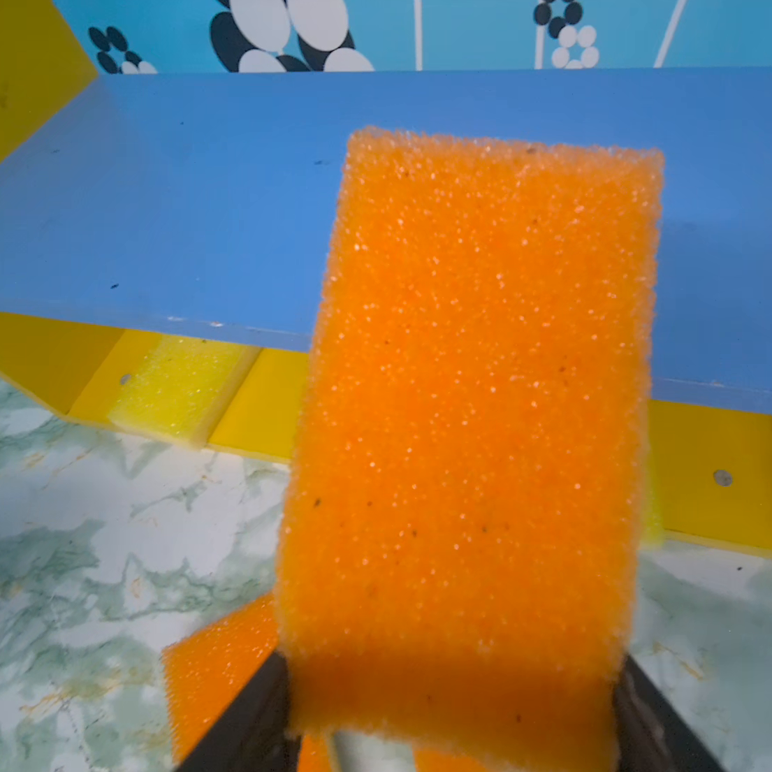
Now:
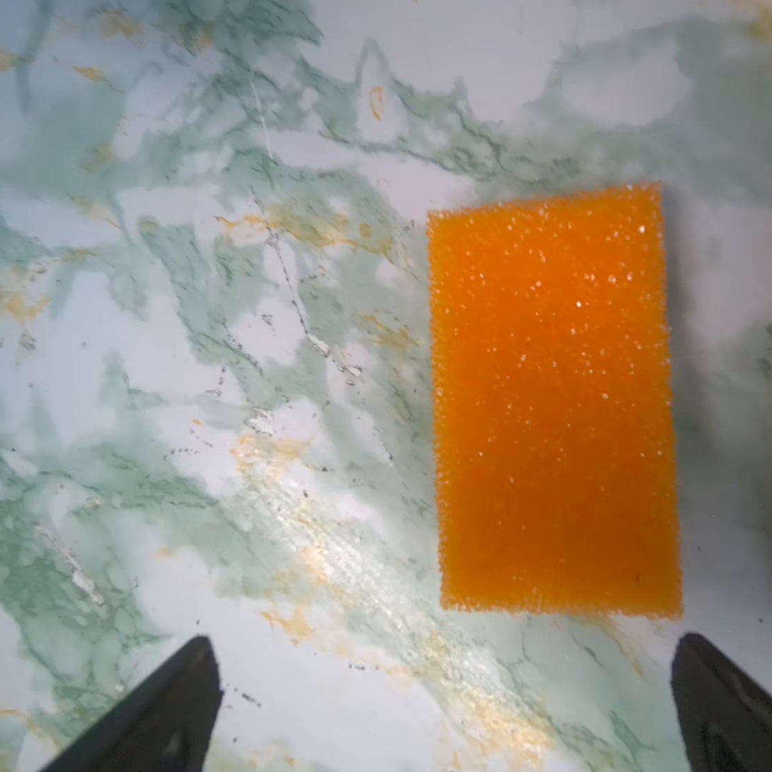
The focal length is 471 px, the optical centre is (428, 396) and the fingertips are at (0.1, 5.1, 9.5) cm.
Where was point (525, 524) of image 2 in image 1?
out of view
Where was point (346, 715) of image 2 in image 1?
out of view
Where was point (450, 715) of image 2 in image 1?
out of view
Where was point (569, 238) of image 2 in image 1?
[242, 631]
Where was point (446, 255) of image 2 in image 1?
[174, 670]
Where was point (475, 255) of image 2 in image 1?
[192, 663]
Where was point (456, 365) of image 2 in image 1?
[187, 739]
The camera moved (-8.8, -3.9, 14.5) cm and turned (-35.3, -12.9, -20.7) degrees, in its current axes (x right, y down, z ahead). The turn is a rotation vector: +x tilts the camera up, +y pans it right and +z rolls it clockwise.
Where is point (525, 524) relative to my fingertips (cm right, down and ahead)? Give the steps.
Same point in image 1: out of view, so can't triangulate
Depth ≈ 14.3 cm
Right of the camera ≈ 2.9 cm
Down from the camera ≈ 3.6 cm
From the fingertips = (right, down, depth) − fingertips = (2.9, 3.6, 14.3) − (0.1, 5.1, 9.5) = (2.8, -1.5, 4.8) cm
Between the fingers? no
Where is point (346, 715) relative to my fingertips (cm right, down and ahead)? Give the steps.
Same point in image 1: out of view, so can't triangulate
Depth ≈ 17.1 cm
Right of the camera ≈ -3.0 cm
Down from the camera ≈ 10.9 cm
From the fingertips = (right, down, depth) − fingertips = (-3.0, 10.9, 17.1) − (0.1, 5.1, 9.5) = (-3.1, 5.8, 7.6) cm
Between the fingers? no
